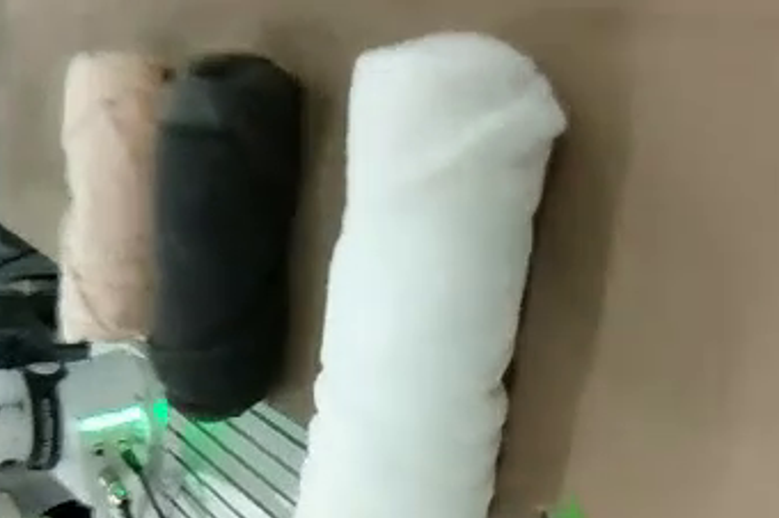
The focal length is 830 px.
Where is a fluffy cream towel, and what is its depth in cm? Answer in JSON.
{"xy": [113, 88], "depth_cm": 55.9}
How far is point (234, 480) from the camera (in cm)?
83.7
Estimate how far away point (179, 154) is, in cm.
43.4
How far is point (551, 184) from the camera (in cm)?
33.2
